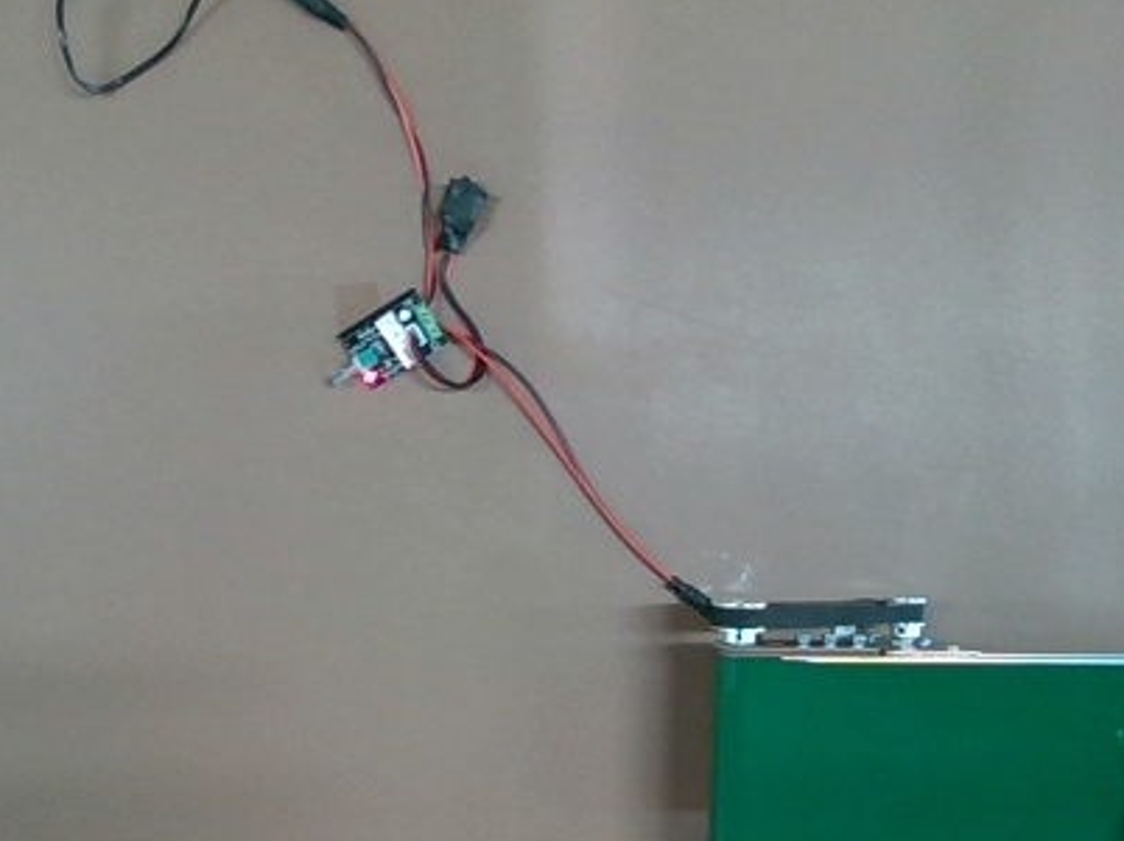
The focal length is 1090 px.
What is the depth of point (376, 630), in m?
0.602
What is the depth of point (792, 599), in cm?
61.0
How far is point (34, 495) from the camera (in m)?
0.591
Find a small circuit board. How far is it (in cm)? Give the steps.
Pixel: (401, 331)
Edge pixels: (332, 378), (431, 315)
Span in the image = sqrt((431 - 332)^2 + (378 - 315)^2) = 117 px
Actual span: about 6.4 cm
Distance from the camera = focal length * actual span / span in the image = 1090 * 6.4 / 117 = 59.6 cm
